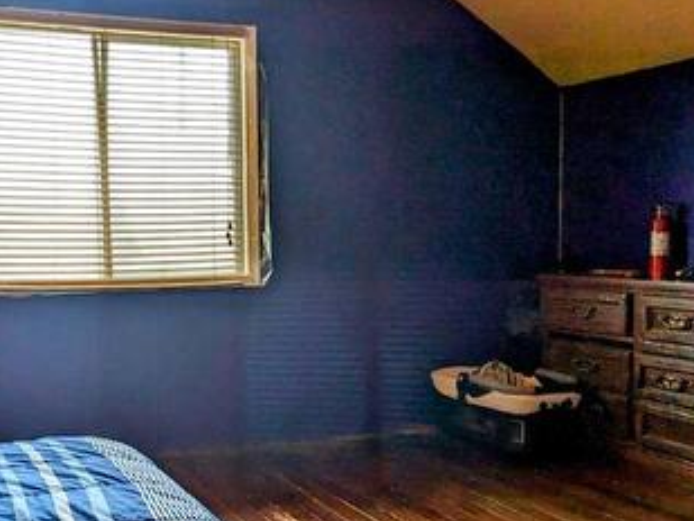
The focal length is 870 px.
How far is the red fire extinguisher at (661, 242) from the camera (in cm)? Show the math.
Opposite edges: (661, 203), (658, 280)
Physical size ≈ 35.0 cm
Apparent size = √((661 - 658)² + (280 - 203)²) = 77 px
Depth = focal length × physical size / apparent size = 870 × 35.0 / 77 = 395.5 cm
